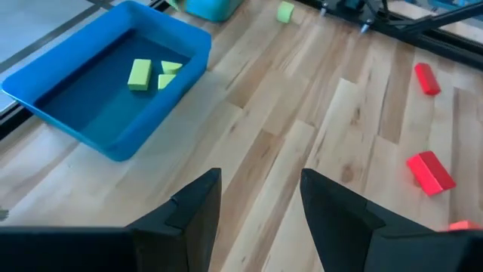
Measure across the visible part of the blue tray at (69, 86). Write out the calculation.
Physical size: about 19.7 cm
Opposite edges: (74, 34), (166, 114)
Size in pixels = sqrt((166 - 74)^2 + (114 - 34)^2) = 122 px
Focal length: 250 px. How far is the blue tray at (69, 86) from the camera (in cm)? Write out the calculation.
Depth = focal length * physical size / size in pixels = 250 * 19.7 / 122 = 40.4 cm
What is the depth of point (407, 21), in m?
0.552
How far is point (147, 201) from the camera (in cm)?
33.0
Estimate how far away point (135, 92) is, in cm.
41.6
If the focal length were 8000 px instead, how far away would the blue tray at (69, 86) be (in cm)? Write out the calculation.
Depth = focal length * physical size / size in pixels = 8000 * 19.7 / 122 = 1291.8 cm
